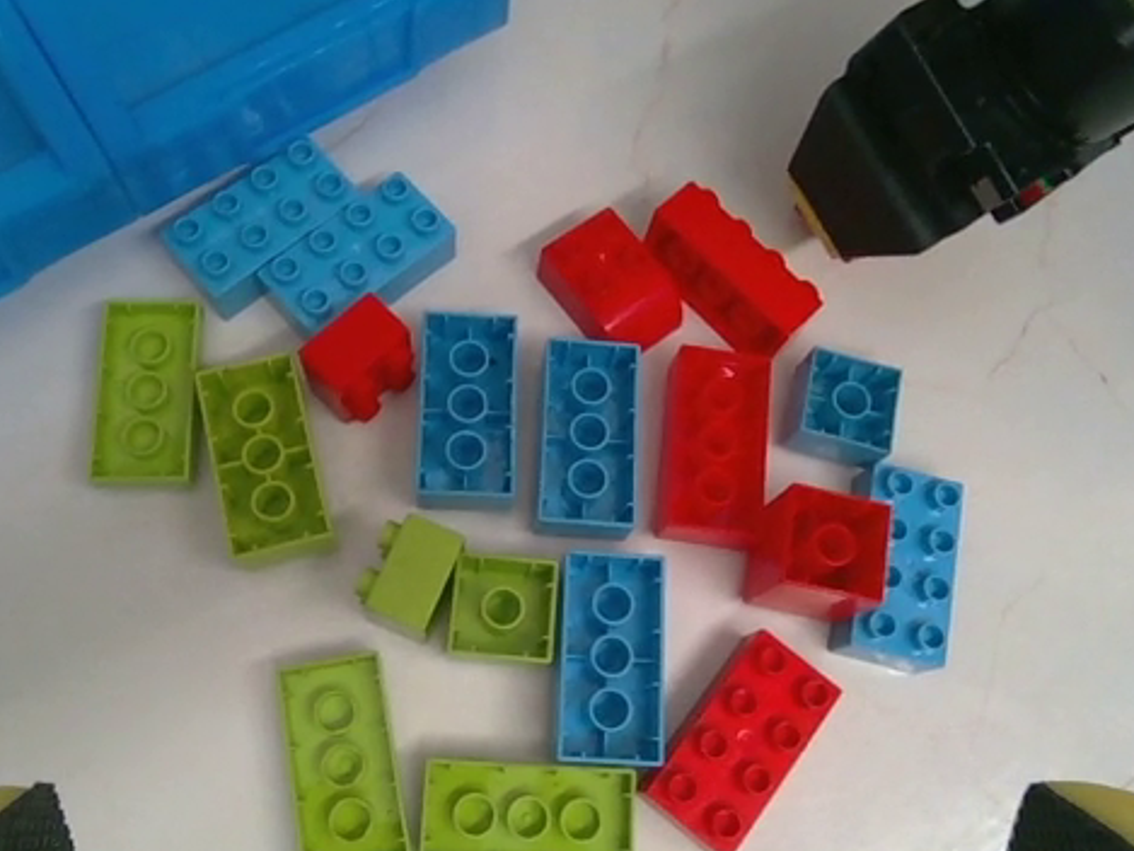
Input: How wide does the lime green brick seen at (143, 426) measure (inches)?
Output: 1.2 in, roughly.
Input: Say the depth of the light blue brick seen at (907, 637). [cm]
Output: Approximately 30.3 cm.
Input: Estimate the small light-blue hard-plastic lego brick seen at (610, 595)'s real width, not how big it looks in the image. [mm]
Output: Close to 31 mm.
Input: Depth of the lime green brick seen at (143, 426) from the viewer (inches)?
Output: Estimated at 12.4 in.
